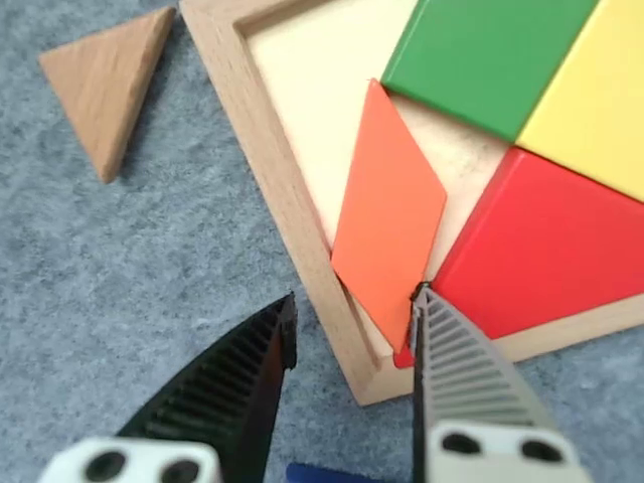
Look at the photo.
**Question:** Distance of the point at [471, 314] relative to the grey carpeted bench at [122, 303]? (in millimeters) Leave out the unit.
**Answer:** 102

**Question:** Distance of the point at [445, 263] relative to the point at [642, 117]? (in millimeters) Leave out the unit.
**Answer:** 57

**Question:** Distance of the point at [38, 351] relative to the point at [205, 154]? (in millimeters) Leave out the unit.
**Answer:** 86

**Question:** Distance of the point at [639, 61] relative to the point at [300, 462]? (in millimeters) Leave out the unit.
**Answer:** 149

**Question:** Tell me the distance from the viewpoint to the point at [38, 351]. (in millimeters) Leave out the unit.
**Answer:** 145

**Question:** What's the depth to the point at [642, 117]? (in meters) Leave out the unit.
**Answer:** 0.11

